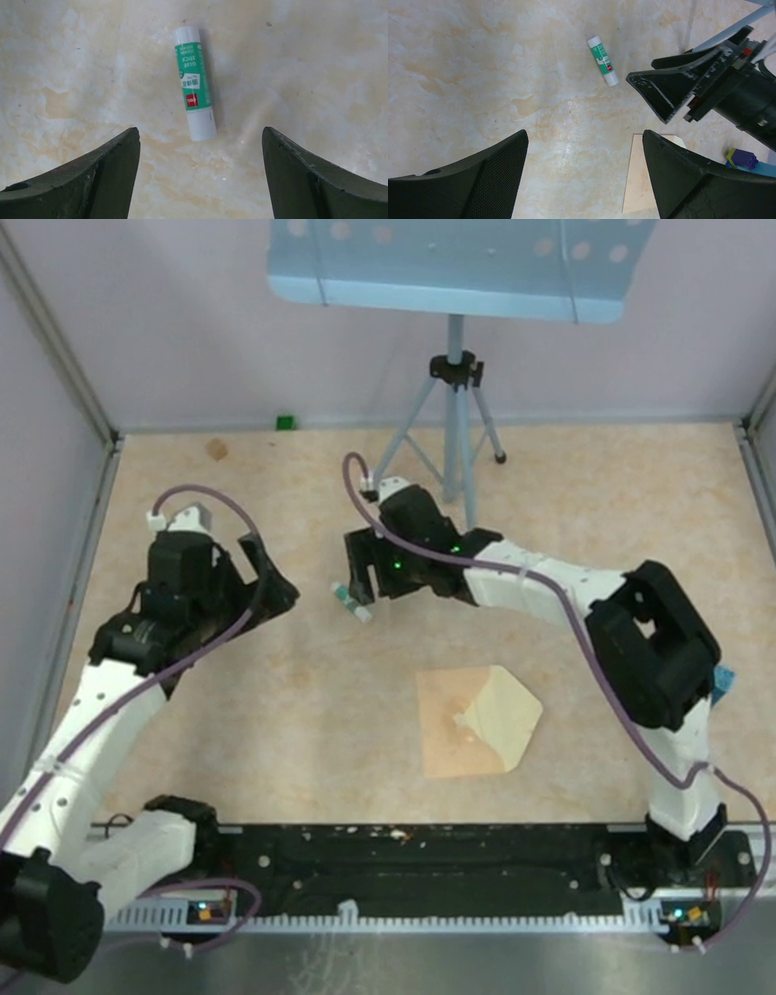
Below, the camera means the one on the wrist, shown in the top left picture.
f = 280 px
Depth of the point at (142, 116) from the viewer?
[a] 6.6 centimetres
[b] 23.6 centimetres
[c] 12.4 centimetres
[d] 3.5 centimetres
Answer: [b] 23.6 centimetres
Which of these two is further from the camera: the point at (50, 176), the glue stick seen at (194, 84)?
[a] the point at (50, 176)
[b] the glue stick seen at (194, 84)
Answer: [b] the glue stick seen at (194, 84)
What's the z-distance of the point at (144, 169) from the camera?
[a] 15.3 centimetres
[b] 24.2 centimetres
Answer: [b] 24.2 centimetres
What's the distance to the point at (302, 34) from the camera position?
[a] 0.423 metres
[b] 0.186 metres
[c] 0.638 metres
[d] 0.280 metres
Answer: [b] 0.186 metres
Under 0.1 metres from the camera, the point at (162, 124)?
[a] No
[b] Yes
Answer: [a] No
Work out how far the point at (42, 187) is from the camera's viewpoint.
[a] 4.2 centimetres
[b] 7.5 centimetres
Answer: [b] 7.5 centimetres
